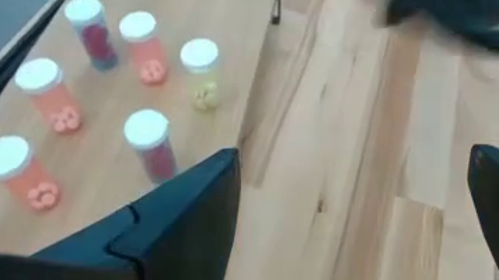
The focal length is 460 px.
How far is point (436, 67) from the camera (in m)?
0.482
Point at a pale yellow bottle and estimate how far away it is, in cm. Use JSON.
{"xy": [201, 49], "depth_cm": 32.8}
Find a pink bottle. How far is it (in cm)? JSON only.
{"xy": [38, 76], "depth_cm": 30.5}
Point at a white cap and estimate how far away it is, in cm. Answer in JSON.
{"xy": [4, 158], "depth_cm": 26.6}
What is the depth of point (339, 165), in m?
0.402
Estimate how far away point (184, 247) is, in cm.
7.2
